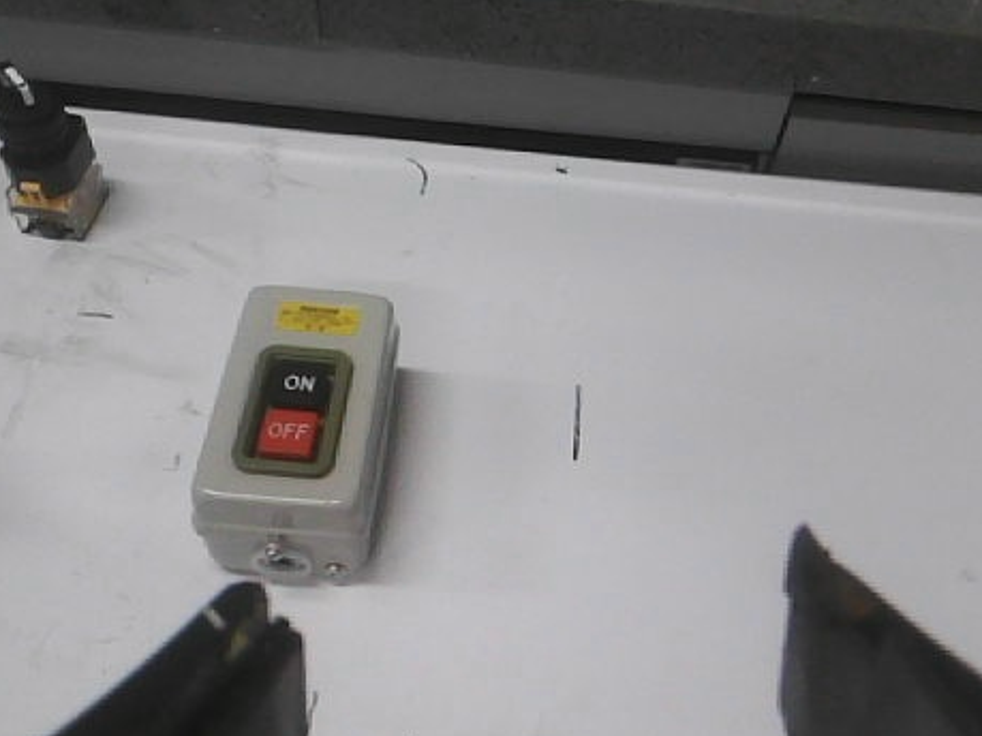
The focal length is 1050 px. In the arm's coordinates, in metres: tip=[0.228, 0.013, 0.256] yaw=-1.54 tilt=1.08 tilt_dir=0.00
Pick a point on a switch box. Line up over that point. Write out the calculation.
Switch box: at (292, 461)
Spot straight below the gripper: below the picture
Offset right in the picture ≈ -0.071 m
Offset up in the picture ≈ 0.152 m
Picture right, in the arm's axes = (cos(yaw), sin(yaw)) = (cos(-1.54), sin(-1.54)) = (0.031, -1.000)
Picture up, in the arm's axes = (-sin(yaw), cos(yaw)) = (1.000, 0.031)
Move = offset right × picture right + offset up × picture up = -0.071 × (0.031, -1.000) + 0.152 × (1.000, 0.031) = (0.150, 0.076) m
Goal = tip + move = (0.228, 0.013) + (0.150, 0.076) = (0.378, 0.089) m
Distance to move = √(0.150² + 0.076²) = 0.168 m
Already lined up (within 0.02 m)? 0.168 ≥ 0.02, so no
